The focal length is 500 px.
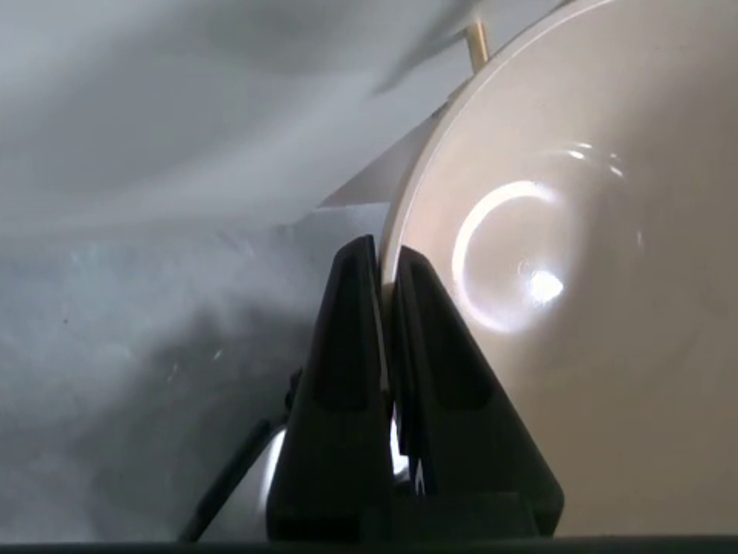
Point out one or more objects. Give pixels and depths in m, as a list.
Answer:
- bowl (624, 262): 0.172 m

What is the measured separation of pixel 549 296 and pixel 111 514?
722 millimetres

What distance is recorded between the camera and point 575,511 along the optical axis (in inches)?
5.80

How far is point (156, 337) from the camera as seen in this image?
0.690 m

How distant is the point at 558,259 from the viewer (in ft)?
0.563

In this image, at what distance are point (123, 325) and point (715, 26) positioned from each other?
27.66 inches

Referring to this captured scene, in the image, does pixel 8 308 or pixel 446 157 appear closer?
pixel 446 157

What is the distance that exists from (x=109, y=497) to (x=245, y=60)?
65.9cm

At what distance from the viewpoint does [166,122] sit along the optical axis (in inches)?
11.59

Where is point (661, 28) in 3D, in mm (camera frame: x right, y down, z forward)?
(72, -61, 127)

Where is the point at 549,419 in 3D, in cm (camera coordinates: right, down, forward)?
(5.9, 4.6, 16.5)

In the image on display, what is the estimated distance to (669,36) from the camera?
0.424 ft

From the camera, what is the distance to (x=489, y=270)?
0.547 feet

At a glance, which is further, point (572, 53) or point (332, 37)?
point (332, 37)

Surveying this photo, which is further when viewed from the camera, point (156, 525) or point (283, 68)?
point (156, 525)

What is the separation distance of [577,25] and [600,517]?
5.21 inches

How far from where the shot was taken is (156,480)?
2.270 ft

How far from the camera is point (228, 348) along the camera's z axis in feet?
2.410
